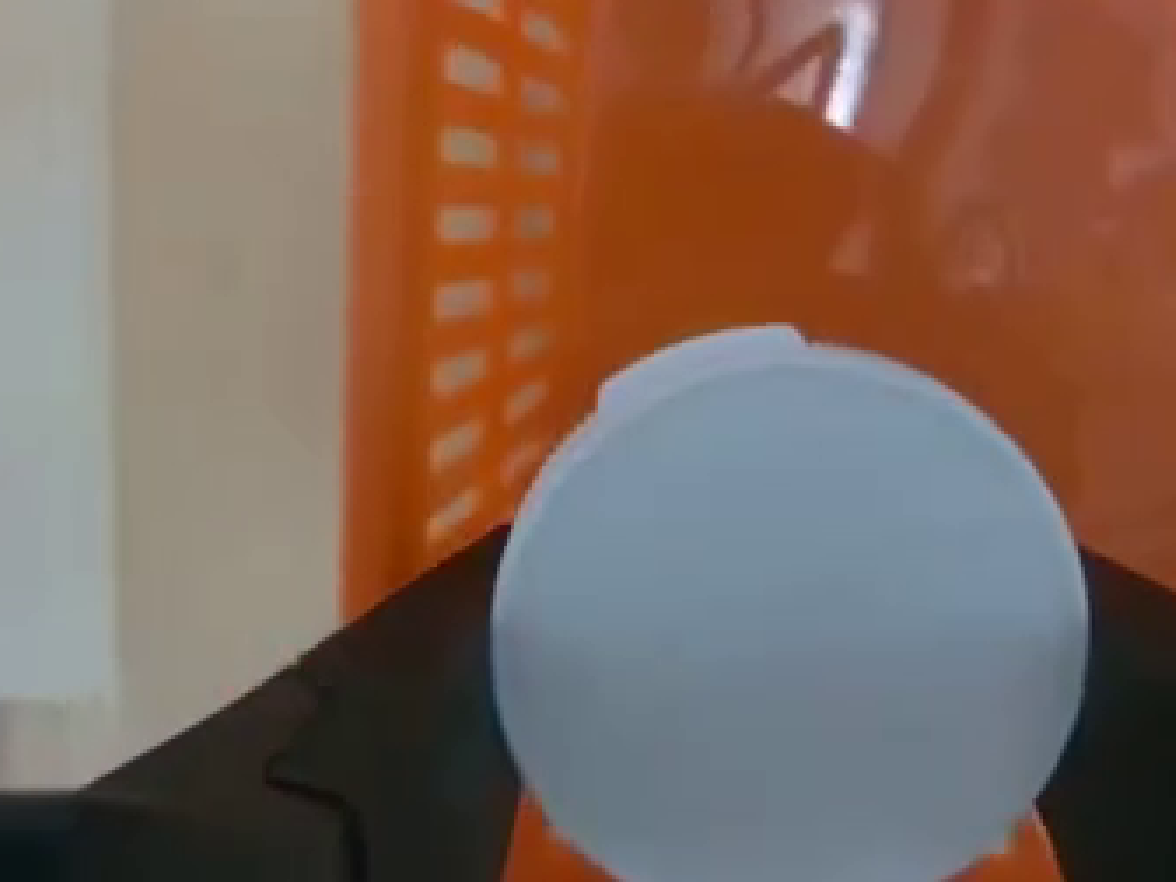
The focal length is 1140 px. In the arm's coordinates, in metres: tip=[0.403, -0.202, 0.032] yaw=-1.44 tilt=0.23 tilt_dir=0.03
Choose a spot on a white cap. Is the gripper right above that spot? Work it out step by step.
White cap: at (789, 610)
Going straight down, the gripper lands at: (770, 567)
Gap right in the image ≈ -0.001 m
Gap up in the image ≈ 0.004 m
Image right, in the arm's axes = (cos(yaw), sin(yaw)) = (cos(-1.44), sin(-1.44)) = (0.130, -0.991)
Image up, in the arm's axes = (-sin(yaw), cos(yaw)) = (0.991, 0.130)
Move = gap right * image right + gap up * image up = -0.001 * (0.130, -0.991) + 0.004 * (0.991, 0.130) = (0.004, 0.002) m
New position = tip + move = (0.403, -0.202) + (0.004, 0.002) = (0.407, -0.200) m
Length of the move = sqrt(0.004^2 + 0.002^2) = 0.004 m
Lined up (within 0.02 m)? 0.004 < 0.02, so yes
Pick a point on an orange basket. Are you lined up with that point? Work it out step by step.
Orange basket: at (1156, 71)
Going straight down, the gripper lands at: (770, 567)
Gap right in the image ≈ 0.051 m
Gap up in the image ≈ 0.052 m
Image right, in the arm's axes = (cos(yaw), sin(yaw)) = (cos(-1.44), sin(-1.44)) = (0.130, -0.991)
Image up, in the arm's axes = (-sin(yaw), cos(yaw)) = (0.991, 0.130)
Move = gap right * image right + gap up * image up = 0.051 * (0.130, -0.991) + 0.052 * (0.991, 0.130) = (0.058, -0.044) m
New position = tip + move = (0.403, -0.202) + (0.058, -0.044) = (0.461, -0.246) m
Length of the move = sqrt(0.058^2 + (-0.044)^2) = 0.073 m
Lined up (within 0.02 m)? 0.073 >= 0.02, so no
